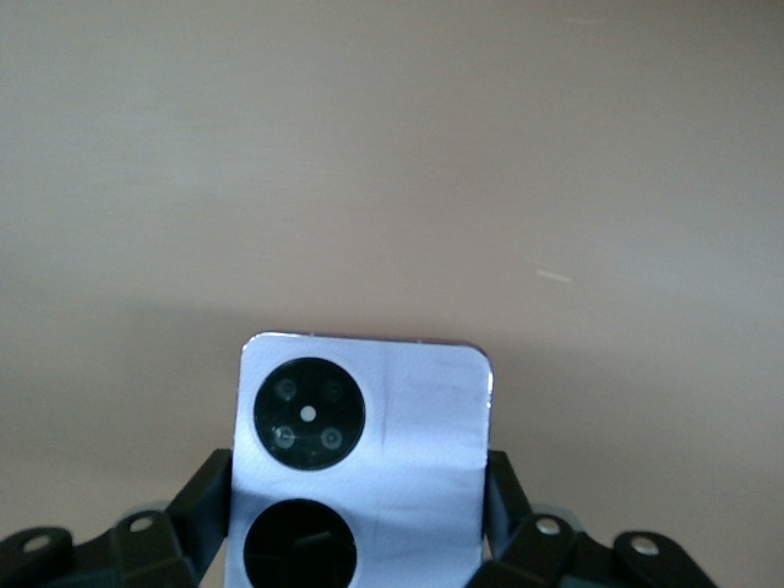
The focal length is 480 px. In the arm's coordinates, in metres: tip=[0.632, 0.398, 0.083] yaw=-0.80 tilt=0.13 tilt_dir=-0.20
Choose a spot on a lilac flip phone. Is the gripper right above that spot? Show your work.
Lilac flip phone: at (361, 461)
Going straight down, the gripper lands at: (363, 468)
Error right in the picture: about -0.001 m
Error up in the picture: about 0.011 m
Picture right, in the arm's axes = (cos(yaw), sin(yaw)) = (cos(-0.80), sin(-0.80)) = (0.697, -0.717)
Picture up, in the arm's axes = (-sin(yaw), cos(yaw)) = (0.717, 0.697)
Move = error right * picture right + error up * picture up = -0.001 * (0.697, -0.717) + 0.011 * (0.717, 0.697) = (0.007, 0.008) m
Goal = tip + move = (0.632, 0.398) + (0.007, 0.008) = (0.639, 0.406) m
Length of the move = sqrt(0.007^2 + 0.008^2) = 0.011 m
Lined up (within 0.02 m)? 0.011 < 0.02, so yes
